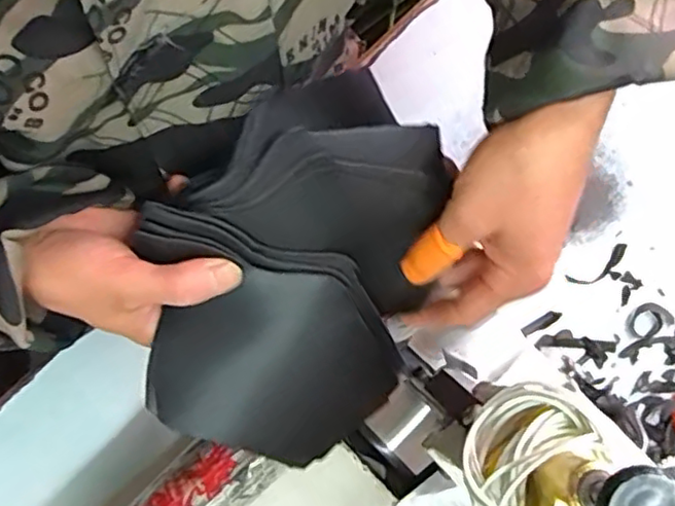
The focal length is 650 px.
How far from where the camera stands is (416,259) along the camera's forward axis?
1.119 ft

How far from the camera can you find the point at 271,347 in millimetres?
355

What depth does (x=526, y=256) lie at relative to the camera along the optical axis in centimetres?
30.7

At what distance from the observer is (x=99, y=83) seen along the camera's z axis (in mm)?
284

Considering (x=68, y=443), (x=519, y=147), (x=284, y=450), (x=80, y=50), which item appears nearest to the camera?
(x=80, y=50)

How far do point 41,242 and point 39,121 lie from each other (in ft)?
0.254

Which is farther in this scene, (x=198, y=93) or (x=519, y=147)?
(x=198, y=93)

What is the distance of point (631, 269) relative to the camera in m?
0.542

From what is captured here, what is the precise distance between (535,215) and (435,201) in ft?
0.202

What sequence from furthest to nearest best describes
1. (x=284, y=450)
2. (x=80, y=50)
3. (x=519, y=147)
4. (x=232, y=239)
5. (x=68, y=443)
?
(x=68, y=443) → (x=284, y=450) → (x=232, y=239) → (x=519, y=147) → (x=80, y=50)

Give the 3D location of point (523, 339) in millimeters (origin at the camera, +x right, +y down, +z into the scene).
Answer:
(150, 70, 528)

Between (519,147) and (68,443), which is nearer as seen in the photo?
(519,147)

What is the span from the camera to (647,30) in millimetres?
273

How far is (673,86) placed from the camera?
0.572 meters

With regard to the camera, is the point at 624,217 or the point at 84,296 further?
the point at 624,217

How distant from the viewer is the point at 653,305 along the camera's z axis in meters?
0.535

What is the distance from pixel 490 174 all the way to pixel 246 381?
16.7 centimetres

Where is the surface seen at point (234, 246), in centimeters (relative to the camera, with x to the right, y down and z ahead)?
(-5.2, -0.3, 33.0)

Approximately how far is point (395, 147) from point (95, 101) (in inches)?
5.69

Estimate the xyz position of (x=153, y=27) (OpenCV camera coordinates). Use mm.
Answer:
(-81, -100, 290)

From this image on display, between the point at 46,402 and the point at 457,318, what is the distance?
346 mm

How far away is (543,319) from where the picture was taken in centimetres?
53.2

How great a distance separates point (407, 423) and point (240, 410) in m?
0.096
